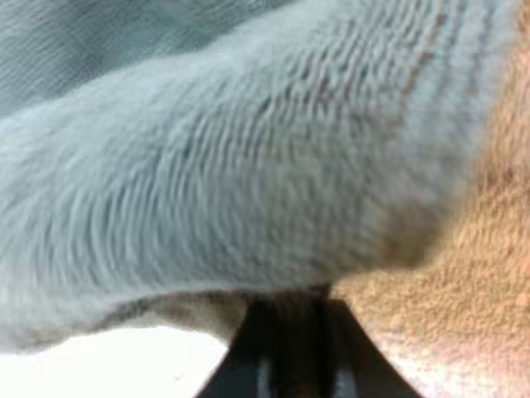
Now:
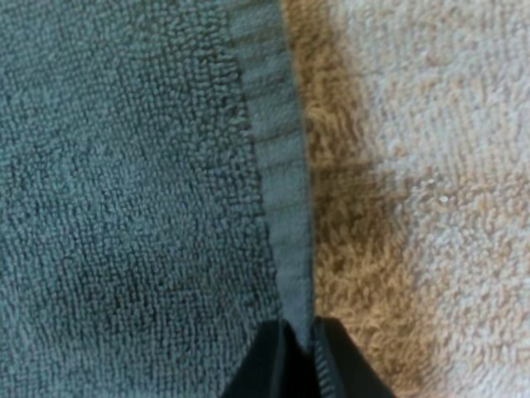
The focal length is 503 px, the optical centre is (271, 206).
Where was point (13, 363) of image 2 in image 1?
out of view
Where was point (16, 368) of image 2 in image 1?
out of view
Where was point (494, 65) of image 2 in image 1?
out of view
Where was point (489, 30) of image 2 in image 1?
out of view
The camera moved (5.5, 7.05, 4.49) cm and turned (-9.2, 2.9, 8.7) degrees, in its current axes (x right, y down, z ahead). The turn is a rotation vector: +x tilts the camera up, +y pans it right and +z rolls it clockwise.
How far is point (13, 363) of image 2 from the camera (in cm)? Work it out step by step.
Same point in image 1: out of view, so can't triangulate
Depth ≈ 14.4 cm
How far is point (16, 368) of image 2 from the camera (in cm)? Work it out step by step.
Same point in image 1: out of view, so can't triangulate
Depth ≈ 14.4 cm
